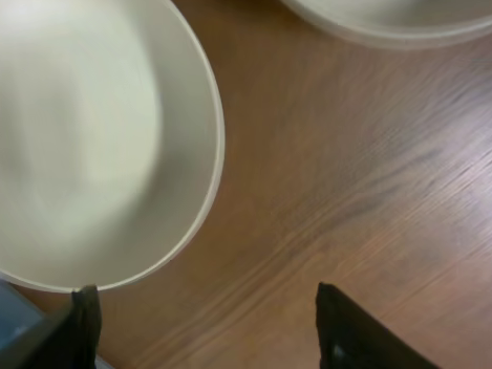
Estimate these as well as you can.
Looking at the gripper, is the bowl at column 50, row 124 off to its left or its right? left
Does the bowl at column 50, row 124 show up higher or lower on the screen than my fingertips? higher
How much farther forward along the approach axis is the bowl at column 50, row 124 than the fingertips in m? 0.159
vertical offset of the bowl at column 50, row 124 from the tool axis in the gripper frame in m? 0.008 up
